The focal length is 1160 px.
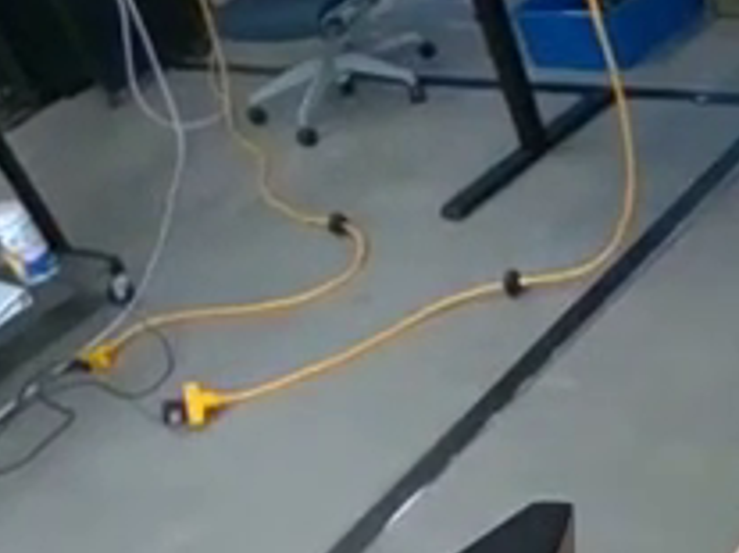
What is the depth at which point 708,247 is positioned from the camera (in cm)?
274.1

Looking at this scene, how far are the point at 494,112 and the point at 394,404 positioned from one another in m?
1.530

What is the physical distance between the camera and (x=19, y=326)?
3.380 m

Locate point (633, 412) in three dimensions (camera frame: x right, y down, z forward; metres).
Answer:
(0.537, 0.276, 2.314)

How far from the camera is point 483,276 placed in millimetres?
2990

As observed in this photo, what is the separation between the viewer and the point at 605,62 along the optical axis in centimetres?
360.6

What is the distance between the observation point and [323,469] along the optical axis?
2537 mm

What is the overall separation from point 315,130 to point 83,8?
1.272 meters

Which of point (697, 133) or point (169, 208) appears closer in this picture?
point (697, 133)

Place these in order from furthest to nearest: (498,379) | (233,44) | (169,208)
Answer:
1. (233,44)
2. (169,208)
3. (498,379)

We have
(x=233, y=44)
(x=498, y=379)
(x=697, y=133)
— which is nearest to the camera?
(x=498, y=379)

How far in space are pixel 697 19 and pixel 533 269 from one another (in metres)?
1.476

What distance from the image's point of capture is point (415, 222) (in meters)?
3.373

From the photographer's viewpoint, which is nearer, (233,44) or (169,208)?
(169,208)

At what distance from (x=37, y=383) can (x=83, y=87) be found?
2.149 m

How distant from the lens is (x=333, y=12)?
4.581 m

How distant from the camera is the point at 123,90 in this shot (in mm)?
5143

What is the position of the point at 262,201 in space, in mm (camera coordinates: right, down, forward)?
(-314, -231, 3833)

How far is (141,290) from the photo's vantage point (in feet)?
11.751

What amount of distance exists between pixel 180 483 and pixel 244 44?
109.60 inches

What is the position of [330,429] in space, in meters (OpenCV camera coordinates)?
(-0.079, 0.343, 2.649)

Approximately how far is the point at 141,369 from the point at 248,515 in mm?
813
